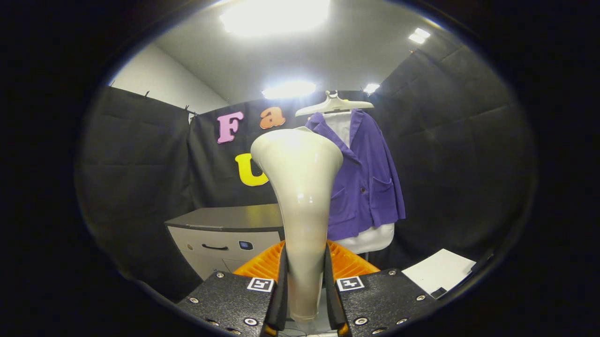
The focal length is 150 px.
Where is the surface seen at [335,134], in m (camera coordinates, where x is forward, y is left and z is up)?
(0.594, -0.124, 0.189)

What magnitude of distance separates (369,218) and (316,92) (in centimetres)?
135.9

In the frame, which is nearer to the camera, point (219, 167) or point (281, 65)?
point (219, 167)

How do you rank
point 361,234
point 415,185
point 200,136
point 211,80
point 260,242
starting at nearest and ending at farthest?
point 260,242 → point 361,234 → point 415,185 → point 200,136 → point 211,80

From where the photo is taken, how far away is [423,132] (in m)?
0.708

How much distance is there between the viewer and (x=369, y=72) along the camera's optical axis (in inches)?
90.34

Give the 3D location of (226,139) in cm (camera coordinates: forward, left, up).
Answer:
(118.0, 68.1, 35.4)

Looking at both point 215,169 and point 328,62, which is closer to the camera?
point 215,169

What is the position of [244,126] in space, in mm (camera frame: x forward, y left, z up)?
(1209, 525, 482)

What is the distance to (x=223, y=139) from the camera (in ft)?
3.862

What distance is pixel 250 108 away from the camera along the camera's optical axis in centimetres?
123.4

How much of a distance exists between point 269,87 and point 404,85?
2868 millimetres

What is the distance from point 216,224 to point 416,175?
1121 mm

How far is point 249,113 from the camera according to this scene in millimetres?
1226

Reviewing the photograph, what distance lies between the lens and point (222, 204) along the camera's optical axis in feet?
3.651

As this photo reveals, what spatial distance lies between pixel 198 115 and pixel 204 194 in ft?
3.016

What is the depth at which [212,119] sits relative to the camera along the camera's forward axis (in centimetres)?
118.8

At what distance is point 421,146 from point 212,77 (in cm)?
319.5

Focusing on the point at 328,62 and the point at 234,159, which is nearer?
the point at 234,159

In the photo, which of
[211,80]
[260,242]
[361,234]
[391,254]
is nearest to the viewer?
[260,242]

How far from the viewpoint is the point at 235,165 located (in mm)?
1164

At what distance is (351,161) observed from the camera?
58.2 cm

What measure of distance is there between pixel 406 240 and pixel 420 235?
0.540 ft
